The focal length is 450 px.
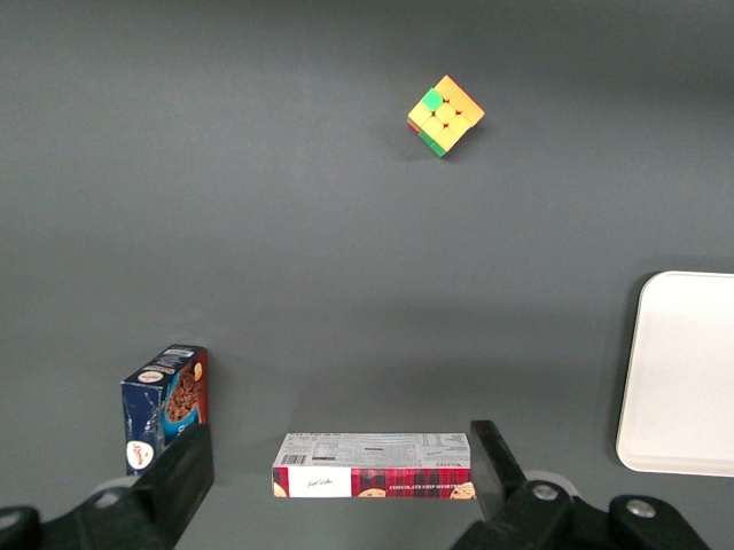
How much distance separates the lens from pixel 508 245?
53.6cm

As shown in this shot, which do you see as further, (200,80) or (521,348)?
(521,348)

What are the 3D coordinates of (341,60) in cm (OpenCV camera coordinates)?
(-3.3, -25.1, 50.2)

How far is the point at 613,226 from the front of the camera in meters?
0.529

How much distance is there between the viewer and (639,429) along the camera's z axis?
57.1 cm

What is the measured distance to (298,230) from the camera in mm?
539

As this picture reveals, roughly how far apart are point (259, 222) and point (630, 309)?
1.534 feet

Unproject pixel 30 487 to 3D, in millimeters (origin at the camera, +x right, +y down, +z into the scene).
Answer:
(-467, 284, 610)

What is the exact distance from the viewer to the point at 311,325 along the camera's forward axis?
56.1 cm

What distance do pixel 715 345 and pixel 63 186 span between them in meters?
0.822

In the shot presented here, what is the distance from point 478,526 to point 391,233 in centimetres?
46.3

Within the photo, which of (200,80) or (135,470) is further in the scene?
(200,80)

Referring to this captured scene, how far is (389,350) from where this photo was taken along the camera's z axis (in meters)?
0.564

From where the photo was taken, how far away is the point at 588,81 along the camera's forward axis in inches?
19.68

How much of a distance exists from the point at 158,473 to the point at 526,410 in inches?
21.26

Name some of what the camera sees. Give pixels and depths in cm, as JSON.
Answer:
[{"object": "mat", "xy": [288, 206], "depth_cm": 53.4}, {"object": "red cookie box", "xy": [373, 466], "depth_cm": 50.8}]

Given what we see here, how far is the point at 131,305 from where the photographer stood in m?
0.560
